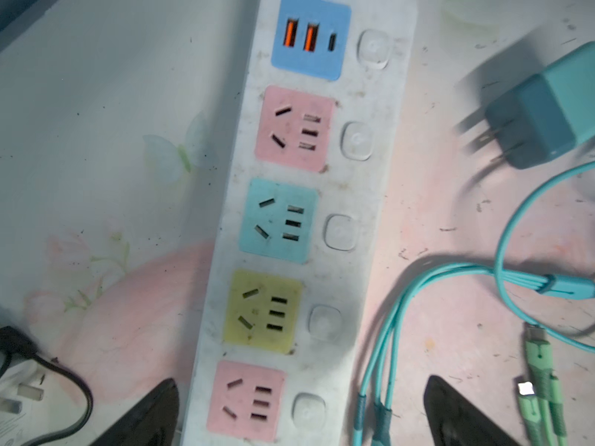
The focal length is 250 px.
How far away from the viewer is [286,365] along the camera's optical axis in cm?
12.1

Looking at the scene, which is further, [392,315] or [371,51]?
[392,315]

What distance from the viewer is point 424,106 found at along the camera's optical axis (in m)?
0.15

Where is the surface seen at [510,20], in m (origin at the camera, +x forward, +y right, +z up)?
(0.156, 0.125, 0.110)

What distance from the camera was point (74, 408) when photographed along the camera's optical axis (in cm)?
15.4

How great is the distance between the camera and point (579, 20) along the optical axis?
15.5 cm

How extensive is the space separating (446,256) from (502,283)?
0.03 m

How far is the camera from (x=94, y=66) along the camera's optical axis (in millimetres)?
162

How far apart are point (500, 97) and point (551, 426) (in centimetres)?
18.4

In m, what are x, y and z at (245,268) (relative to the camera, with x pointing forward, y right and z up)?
(0.121, -0.025, -0.021)

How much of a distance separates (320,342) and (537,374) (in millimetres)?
137

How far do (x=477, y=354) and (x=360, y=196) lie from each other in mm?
123

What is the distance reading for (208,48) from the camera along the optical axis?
0.528 feet

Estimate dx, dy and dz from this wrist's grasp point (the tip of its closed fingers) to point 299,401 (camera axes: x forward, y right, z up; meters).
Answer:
(0.030, 0.001, -0.026)

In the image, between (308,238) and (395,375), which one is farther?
(395,375)

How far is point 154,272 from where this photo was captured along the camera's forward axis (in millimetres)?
156

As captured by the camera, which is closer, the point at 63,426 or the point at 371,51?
the point at 371,51

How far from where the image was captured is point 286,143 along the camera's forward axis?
0.402 feet

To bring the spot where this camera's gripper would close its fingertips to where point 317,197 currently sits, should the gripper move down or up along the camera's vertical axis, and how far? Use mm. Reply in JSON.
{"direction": "up", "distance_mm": 69}

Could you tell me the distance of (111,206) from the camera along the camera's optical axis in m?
0.16

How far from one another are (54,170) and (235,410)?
174 millimetres

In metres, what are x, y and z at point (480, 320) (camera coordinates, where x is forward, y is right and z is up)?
(0.150, 0.113, -0.057)

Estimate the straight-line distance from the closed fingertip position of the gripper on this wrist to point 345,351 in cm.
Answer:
4.0

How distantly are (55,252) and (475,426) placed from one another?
225 millimetres

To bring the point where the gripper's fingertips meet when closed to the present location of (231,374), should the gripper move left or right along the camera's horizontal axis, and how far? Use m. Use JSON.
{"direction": "left", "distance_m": 0.033}
